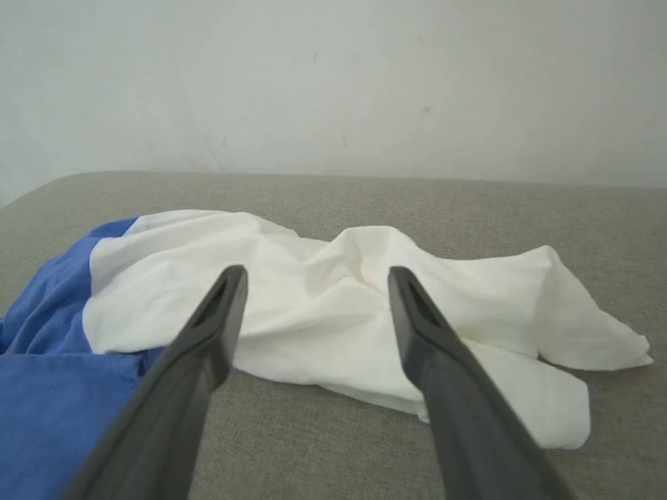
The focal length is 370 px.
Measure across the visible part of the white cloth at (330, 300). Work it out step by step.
True size ≈ 35.8 cm
Edges: (92, 250), (638, 366)
Size in pixels = √((638 − 92)² + (366 − 250)²) = 558 px
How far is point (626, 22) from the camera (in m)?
0.36
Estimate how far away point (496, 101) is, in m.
0.46
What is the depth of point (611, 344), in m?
0.18
